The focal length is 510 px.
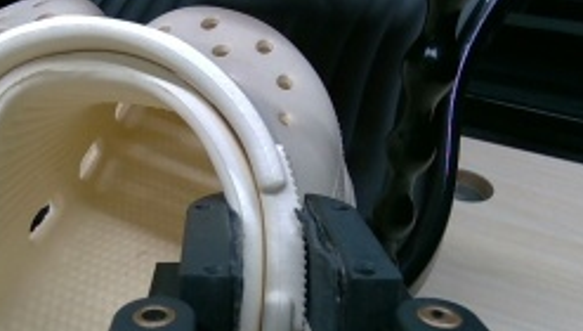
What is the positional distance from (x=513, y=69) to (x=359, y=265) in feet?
4.134

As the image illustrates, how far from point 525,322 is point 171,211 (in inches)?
10.30

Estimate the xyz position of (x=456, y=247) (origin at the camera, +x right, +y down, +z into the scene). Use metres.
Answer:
(0.123, 0.062, 0.404)

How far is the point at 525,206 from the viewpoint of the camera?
45.2cm

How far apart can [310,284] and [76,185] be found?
0.427 feet

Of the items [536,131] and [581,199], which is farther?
[536,131]

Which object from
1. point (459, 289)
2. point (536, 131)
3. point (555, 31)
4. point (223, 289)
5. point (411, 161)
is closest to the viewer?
point (223, 289)

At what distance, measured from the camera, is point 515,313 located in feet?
1.160

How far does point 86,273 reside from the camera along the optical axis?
0.181m

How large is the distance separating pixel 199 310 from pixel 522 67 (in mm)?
1290

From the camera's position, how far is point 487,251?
0.402 metres

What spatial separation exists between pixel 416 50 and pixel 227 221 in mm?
92

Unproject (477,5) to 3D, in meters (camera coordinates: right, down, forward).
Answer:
(0.098, -0.085, 0.296)

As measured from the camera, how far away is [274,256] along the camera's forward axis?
0.098m

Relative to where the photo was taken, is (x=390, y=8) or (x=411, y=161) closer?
(x=411, y=161)

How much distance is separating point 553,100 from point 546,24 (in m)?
0.597

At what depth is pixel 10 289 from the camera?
164 millimetres

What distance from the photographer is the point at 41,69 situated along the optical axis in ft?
0.403

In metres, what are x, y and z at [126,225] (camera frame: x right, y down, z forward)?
(-0.065, 0.023, 0.193)

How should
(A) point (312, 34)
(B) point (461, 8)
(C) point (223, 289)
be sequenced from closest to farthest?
1. (C) point (223, 289)
2. (B) point (461, 8)
3. (A) point (312, 34)

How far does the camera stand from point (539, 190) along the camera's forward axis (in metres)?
0.473

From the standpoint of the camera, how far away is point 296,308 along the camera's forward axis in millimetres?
94
